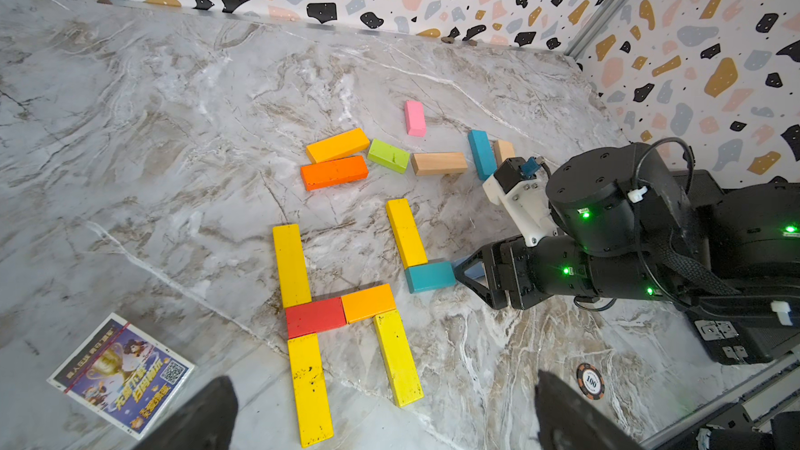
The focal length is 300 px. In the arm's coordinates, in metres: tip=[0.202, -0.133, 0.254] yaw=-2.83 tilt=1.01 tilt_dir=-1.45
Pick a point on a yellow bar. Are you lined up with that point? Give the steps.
Yellow bar: at (307, 371)
Spot straight below the gripper: (313, 396)
Error right in the picture ≈ -0.009 m
Error up in the picture ≈ 0.020 m
Picture right, in the arm's axes = (cos(yaw), sin(yaw)) = (cos(-2.83), sin(-2.83)) = (-0.952, -0.307)
Picture up, in the arm's axes = (-sin(yaw), cos(yaw)) = (0.307, -0.952)
Move = error right · picture right + error up · picture up = -0.009 · (-0.952, -0.307) + 0.020 · (0.307, -0.952) = (0.015, -0.016) m
New position = tip + move = (0.202, -0.133) + (0.015, -0.016) = (0.217, -0.149) m
Length of the move = √(0.015² + (-0.016)²) = 0.022 m
Lined up (within 0.02 m)? 0.022 ≥ 0.02, so no
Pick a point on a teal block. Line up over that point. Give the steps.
Teal block: at (426, 277)
Spot straight below the gripper: (313, 396)
Error right in the picture ≈ 0.124 m
Error up in the picture ≈ 0.121 m
Picture right, in the arm's axes = (cos(yaw), sin(yaw)) = (cos(-2.83), sin(-2.83)) = (-0.952, -0.307)
Picture up, in the arm's axes = (-sin(yaw), cos(yaw)) = (0.307, -0.952)
Move = error right · picture right + error up · picture up = 0.124 · (-0.952, -0.307) + 0.121 · (0.307, -0.952) = (-0.081, -0.153) m
New position = tip + move = (0.202, -0.133) + (-0.081, -0.153) = (0.121, -0.286) m
Length of the move = √((-0.081)² + (-0.153)²) = 0.173 m
Lined up already (within 0.02 m)? 0.173 ≥ 0.02, so no
